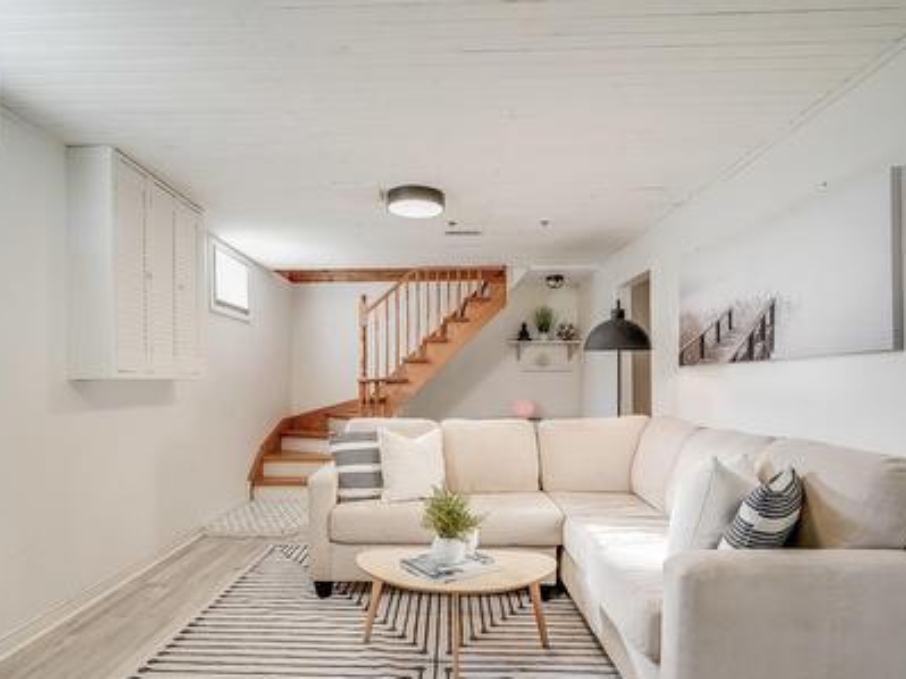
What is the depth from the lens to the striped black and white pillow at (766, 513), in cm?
193.1
